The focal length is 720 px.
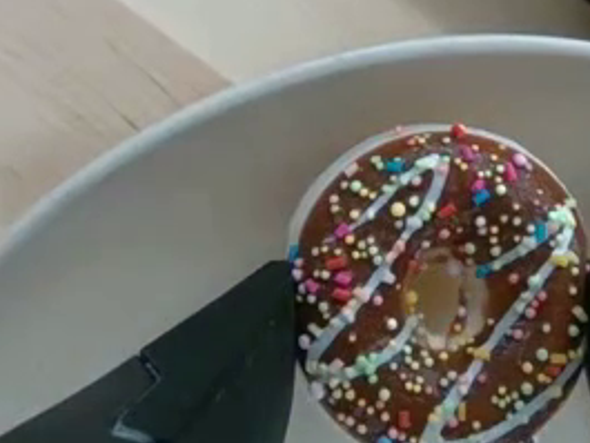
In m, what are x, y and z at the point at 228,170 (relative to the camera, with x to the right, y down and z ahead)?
(-0.010, -0.008, 0.110)

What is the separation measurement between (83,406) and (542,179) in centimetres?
6.2

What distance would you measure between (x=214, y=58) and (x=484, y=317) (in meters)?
0.067

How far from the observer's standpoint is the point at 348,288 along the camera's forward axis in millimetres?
95

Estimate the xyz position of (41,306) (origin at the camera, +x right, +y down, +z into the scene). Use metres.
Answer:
(-0.037, 0.012, 0.112)

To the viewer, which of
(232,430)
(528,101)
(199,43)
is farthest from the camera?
(199,43)

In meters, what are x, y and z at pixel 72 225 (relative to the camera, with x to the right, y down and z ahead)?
(-0.030, 0.000, 0.104)

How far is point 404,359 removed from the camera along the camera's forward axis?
9.5 centimetres

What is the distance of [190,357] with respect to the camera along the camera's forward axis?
7.7 cm

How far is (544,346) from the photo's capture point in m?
0.093

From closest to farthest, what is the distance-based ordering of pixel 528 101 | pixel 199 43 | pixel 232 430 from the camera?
pixel 232 430 → pixel 528 101 → pixel 199 43

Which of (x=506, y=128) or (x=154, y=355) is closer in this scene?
(x=154, y=355)

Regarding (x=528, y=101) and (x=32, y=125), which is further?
(x=32, y=125)

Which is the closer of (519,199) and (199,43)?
(519,199)

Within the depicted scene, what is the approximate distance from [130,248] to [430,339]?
0.158ft

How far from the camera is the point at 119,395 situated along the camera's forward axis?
70mm

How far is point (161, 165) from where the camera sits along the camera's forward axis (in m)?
0.103

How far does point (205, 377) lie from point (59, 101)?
0.075 metres

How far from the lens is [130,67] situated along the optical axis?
12.9 centimetres

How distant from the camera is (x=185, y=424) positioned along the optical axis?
0.064 meters

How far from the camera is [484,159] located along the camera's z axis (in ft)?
0.309

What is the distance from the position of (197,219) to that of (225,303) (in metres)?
0.027

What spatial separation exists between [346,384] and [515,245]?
28 millimetres
